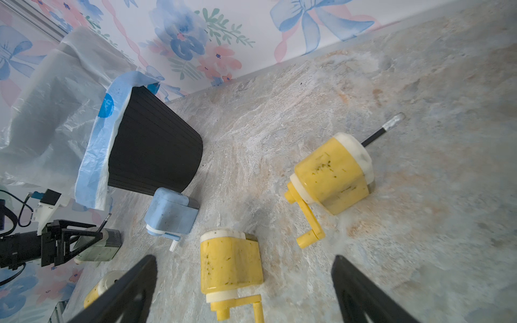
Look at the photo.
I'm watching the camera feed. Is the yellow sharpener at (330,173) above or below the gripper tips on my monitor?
In the frame, the yellow sharpener at (330,173) is above the gripper tips.
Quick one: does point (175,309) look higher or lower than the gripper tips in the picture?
In the picture, point (175,309) appears lower than the gripper tips.
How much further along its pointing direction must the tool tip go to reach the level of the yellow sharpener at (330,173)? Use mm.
I'd say 84 millimetres.
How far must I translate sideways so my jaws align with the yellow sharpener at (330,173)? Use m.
That's 0.08 metres right.
